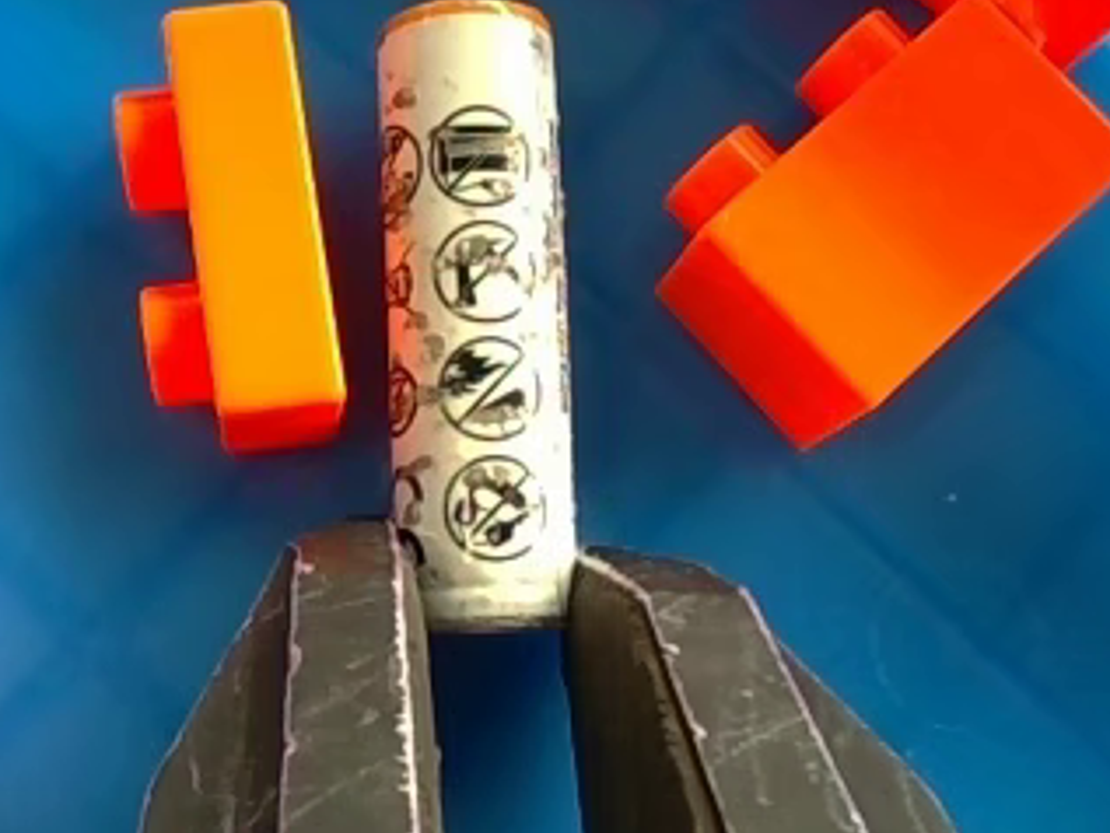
**Question:** Find the true width of the printed silvery cylindrical battery.
**Answer:** 0.5 inches

**Question:** how long is the printed silvery cylindrical battery actually, not in the image
**Answer:** 1.9 inches

**Question:** Give me the range from the camera to the printed silvery cylindrical battery.
**Answer:** 4.1 inches

